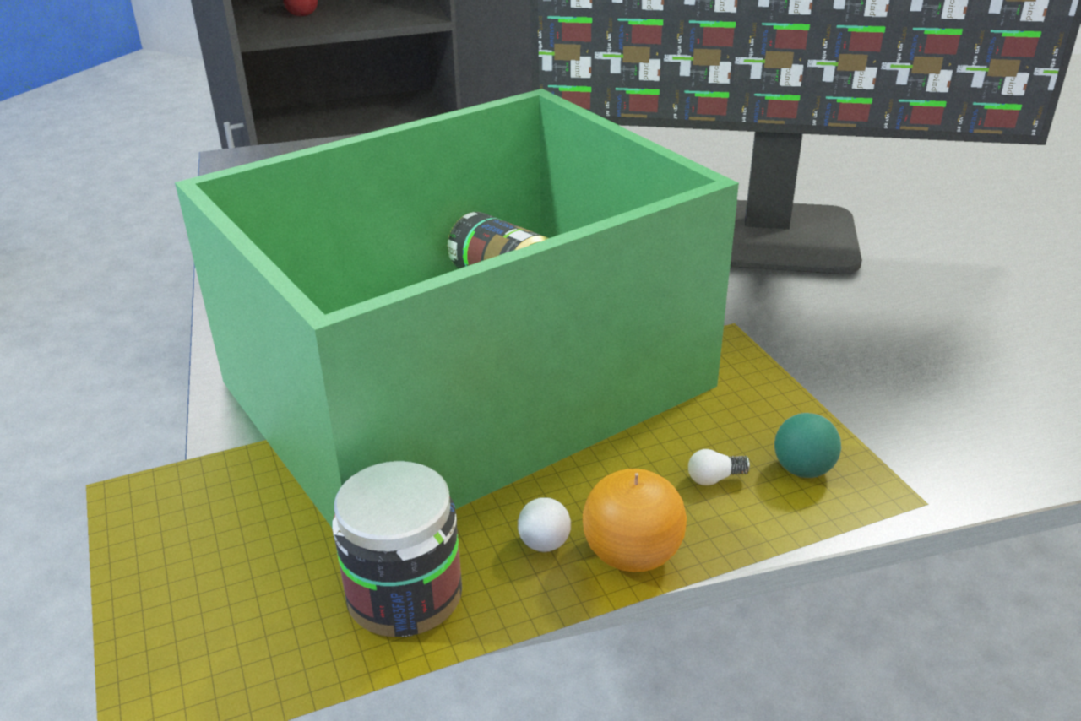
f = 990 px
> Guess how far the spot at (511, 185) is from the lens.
1.091 meters.
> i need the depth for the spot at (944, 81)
1.107 meters.
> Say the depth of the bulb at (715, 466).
0.854 meters.
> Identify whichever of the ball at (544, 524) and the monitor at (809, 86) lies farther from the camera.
The monitor.
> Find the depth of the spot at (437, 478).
0.730 meters.
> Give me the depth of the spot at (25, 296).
2.721 meters.
